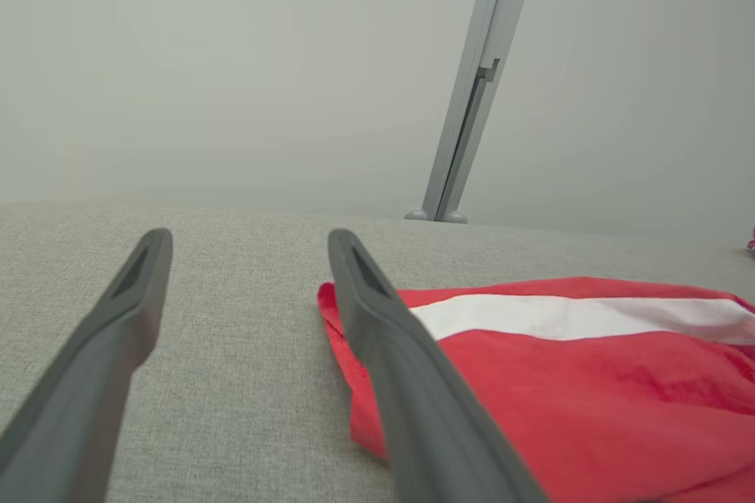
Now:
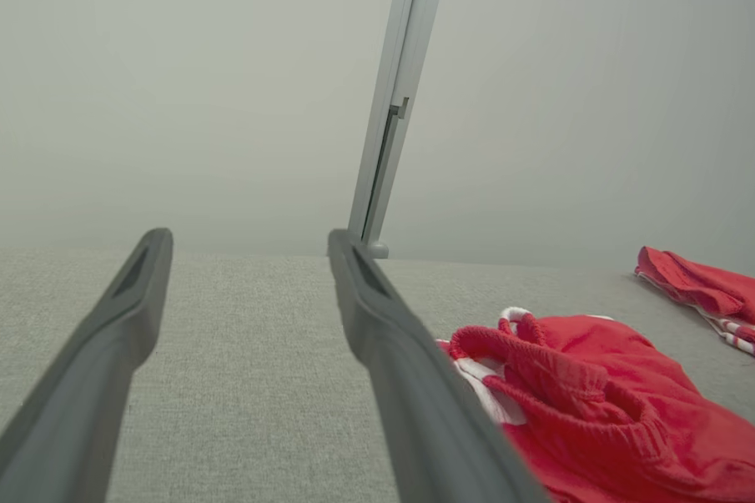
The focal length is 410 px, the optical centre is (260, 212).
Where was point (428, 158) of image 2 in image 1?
[516, 124]
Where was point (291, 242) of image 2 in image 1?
[364, 209]
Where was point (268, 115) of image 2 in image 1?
[348, 78]
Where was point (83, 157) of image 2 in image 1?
[165, 121]
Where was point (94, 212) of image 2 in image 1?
[174, 174]
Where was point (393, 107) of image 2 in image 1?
[481, 69]
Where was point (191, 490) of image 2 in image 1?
[314, 412]
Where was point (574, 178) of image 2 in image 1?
[678, 150]
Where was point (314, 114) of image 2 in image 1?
[397, 77]
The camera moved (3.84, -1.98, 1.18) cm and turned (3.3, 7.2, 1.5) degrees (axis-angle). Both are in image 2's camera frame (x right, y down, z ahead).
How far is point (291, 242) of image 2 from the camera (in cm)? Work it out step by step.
Same point in image 1: (364, 209)
Lens distortion: small
With the camera's turn undone = (364, 209) rotated by (-3.3, -7.2, -1.5) degrees = (311, 230)
Parallax in x = 311 - 291 = 20 px
Pixels from centre = 311 - 260 = 51 px
Depth = (focal length * move right - pixels from centre * move ahead) / parallax = (410 * 3.84 - 51 * 1.18) / 20 = (1574.4 - 60.18) / 20 = 1514.22 / 20 = 75.7 cm
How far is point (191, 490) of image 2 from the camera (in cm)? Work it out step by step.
Same point in image 1: (314, 412)
Lens distortion: small
With the camera's turn undone = (314, 412) rotated by (-3.3, -7.2, -1.5) degrees = (269, 439)
Parallax in x = 269 - 191 = 78 px
Pixels from centre = 269 - 260 = 9 px
Depth = (focal length * move right - pixels from centre * move ahead) / parallax = (410 * 3.84 - 9 * 1.18) / 78 = (1574.4 - 10.62) / 78 = 1563.78 / 78 = 20.0 cm
